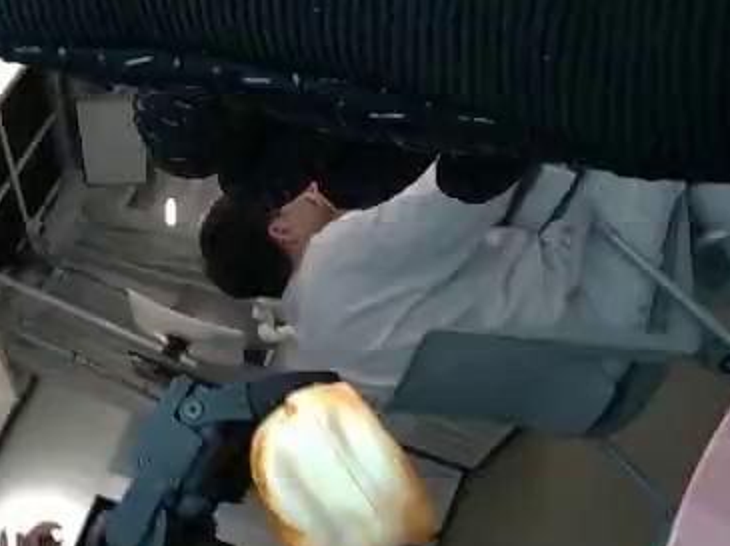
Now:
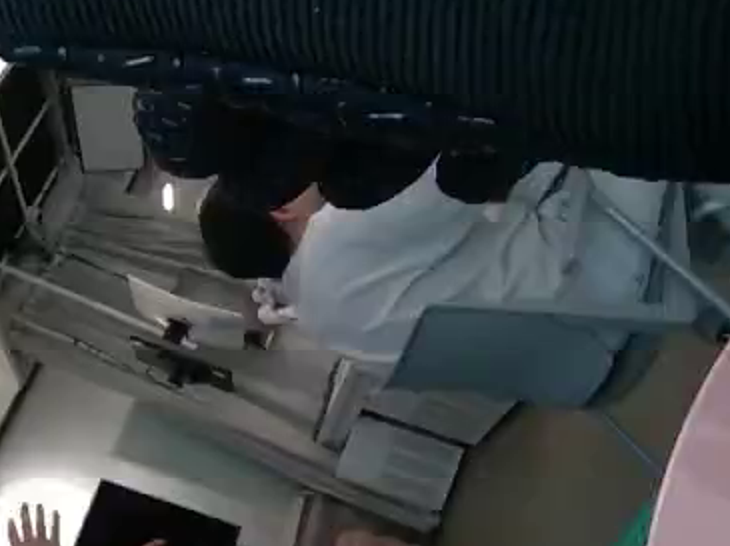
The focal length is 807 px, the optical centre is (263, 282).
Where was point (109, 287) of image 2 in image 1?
[108, 301]
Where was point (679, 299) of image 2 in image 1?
[682, 329]
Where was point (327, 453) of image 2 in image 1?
hidden
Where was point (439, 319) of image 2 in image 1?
[439, 343]
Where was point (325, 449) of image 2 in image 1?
hidden
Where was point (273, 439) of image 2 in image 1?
hidden
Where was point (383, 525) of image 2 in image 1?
out of view
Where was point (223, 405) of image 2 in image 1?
hidden
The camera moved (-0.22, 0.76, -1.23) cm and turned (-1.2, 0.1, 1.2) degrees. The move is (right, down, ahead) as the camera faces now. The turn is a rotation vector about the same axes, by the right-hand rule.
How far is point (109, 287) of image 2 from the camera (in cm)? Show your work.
In image 1: (108, 301)
Lens distortion: small
Without the rotation = (108, 301) rotated by (1.2, -0.1, -1.2) degrees = (107, 287)
Disparity in x = 107 − 109 = -2 px, too small to triangulate
Depth by eye ≈ 492.4 cm
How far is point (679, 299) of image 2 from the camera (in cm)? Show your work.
In image 1: (682, 329)
Lens distortion: small
Without the rotation = (682, 329) rotated by (1.2, -0.1, -1.2) degrees = (681, 303)
Disparity in y = 303 − 299 = 4 px, too small to triangulate
Depth by eye ≈ 131.4 cm
